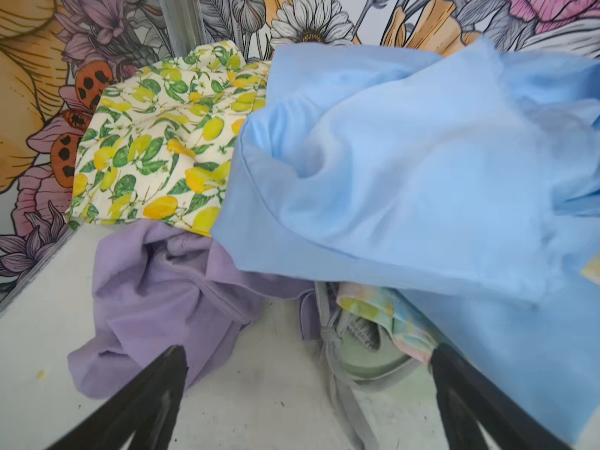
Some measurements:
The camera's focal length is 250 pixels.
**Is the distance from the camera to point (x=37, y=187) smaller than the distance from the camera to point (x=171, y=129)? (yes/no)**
no

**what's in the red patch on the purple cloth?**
There's no red patch on the purple cloth, it looks plain.

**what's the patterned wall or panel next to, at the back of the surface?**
the pile of cloths

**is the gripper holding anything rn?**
no, nothing

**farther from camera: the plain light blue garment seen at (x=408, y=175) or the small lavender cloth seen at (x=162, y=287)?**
the small lavender cloth

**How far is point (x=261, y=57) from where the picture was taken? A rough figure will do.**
16in

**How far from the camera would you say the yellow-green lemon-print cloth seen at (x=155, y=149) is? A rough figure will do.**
8in

